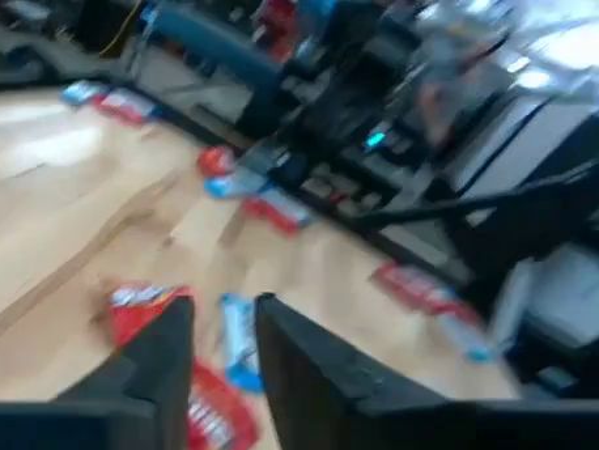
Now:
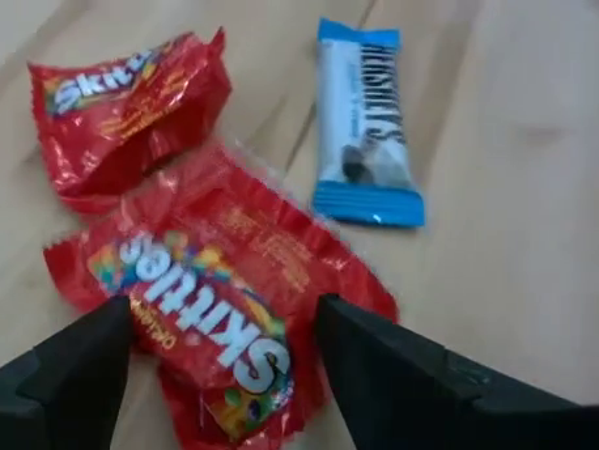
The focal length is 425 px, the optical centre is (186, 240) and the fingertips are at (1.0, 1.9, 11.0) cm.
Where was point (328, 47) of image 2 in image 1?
[226, 306]
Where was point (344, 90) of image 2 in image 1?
[235, 328]
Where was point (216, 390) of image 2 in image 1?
[205, 441]
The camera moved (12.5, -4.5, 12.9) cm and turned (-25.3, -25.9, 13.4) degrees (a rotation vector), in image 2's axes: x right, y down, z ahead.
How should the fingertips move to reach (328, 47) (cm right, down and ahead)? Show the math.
Match in image 1: (226, 306)
Lens distortion: small
Corrected for the turn = (226, 306) rotated by (25.3, 25.9, -13.4) degrees = (445, 66)
Shift in x = 445 - 328 = 117 px
Pixels from centre = 445 - 186 = 259 px
Depth = (focal length × move right - pixels from centre × move ahead) / shift = (425 × 12.5 - 259 × 12.9) / 117 = (5312.5 - 3341.1) / 117 = 1971.4 / 117 = 16.8 cm
Right of the camera = (x - centre x) × depth / focal length = (328 - 186) × 16.8 / 425 = 5.6 cm
Down from the camera = (y - centre y) × depth / focal length = (47 - 240) × 16.8 / 425 = -7.6 cm
From the fingertips = (right, down, depth) - fingertips = (5.6, -7.6, 16.8) - (1.0, 1.9, 11.0) = (4.6, -9.5, 5.8) cm
Would closing now pinch that exact spot? no
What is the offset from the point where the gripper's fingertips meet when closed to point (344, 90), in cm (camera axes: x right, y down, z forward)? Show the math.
Match in image 1: (235, 328)
Lens distortion: small
Corrected for the turn = (235, 328) rotated by (25.3, 25.9, -13.4) degrees = (460, 90)
Shift in x = 460 - 344 = 116 px
Pixels from centre = 460 - 186 = 274 px
Depth = (focal length × move right - pixels from centre × move ahead) / shift = (425 × 12.5 - 274 × 12.9) / 116 = (5312.5 - 3534.6) / 116 = 1777.9 / 116 = 15.3 cm
Right of the camera = (x - centre x) × depth / focal length = (344 - 186) × 15.3 / 425 = 5.7 cm
Down from the camera = (y - centre y) × depth / focal length = (90 - 240) × 15.3 / 425 = -5.4 cm
From the fingertips = (right, down, depth) - fingertips = (5.7, -5.4, 15.3) - (1.0, 1.9, 11.0) = (4.7, -7.3, 4.3) cm
Would closing now pinch that exact spot? no
